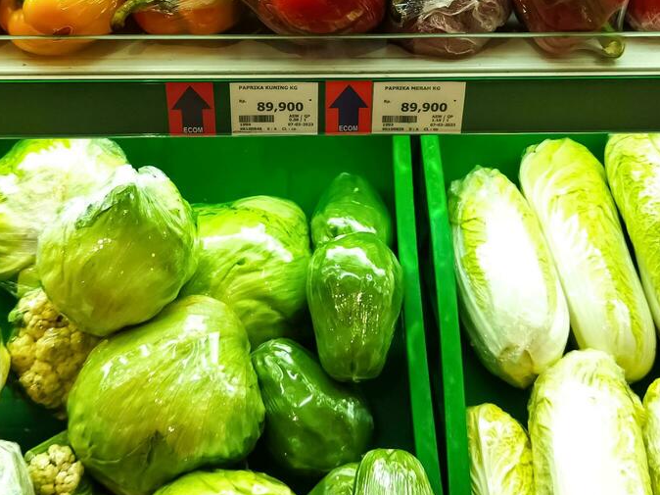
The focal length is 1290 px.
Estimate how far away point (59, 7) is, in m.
0.77
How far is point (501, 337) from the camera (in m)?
1.01
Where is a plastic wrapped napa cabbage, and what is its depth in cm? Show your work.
Pixel: (589, 254)
Opposite edges: (545, 141), (637, 379)
Apparent span = sqrt((637 - 545)**2 + (379 - 141)**2) = 255 px
True span ~ 21.1 cm
Depth = focal length * true span / apparent span = 1290 * 21.1 / 255 = 106.7 cm
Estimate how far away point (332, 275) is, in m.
0.94
